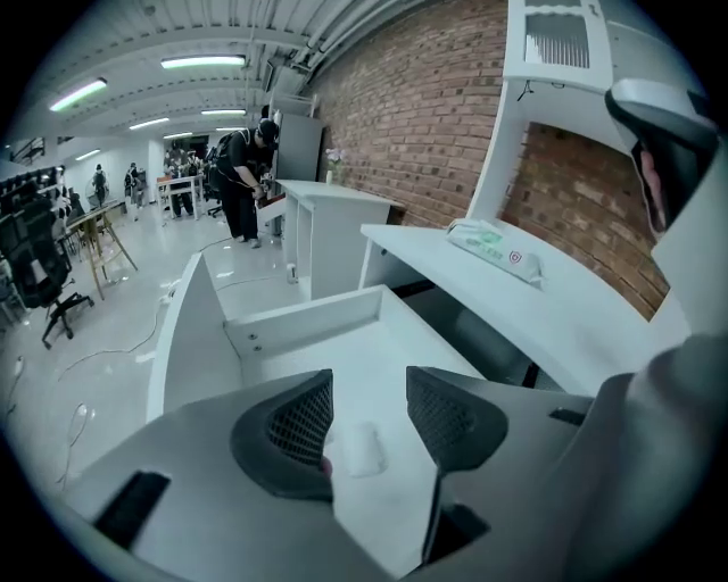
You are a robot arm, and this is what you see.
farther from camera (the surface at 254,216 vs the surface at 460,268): the surface at 254,216
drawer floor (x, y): 355,362
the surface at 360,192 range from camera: 112.6 centimetres
